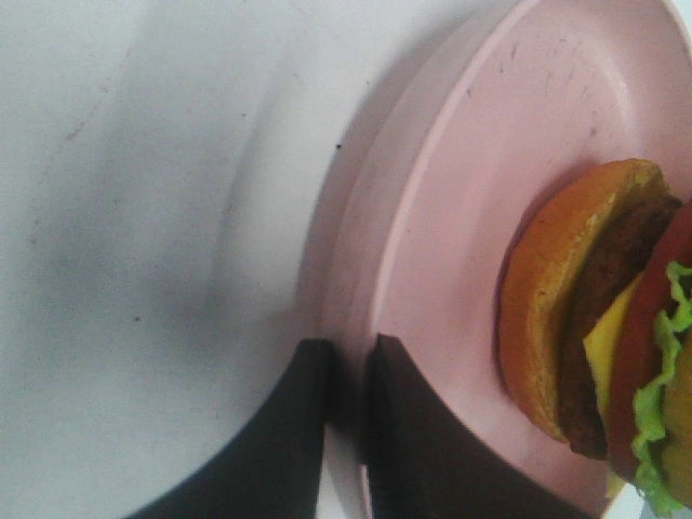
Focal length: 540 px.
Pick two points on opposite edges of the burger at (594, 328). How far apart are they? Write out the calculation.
Physical size ≈ 9.7 cm
Endpoints: (594, 168), (594, 457)
Size in the image = 457 - 168 = 289 px
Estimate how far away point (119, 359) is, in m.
0.119
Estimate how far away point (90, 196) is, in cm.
11.1
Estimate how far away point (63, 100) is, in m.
0.106
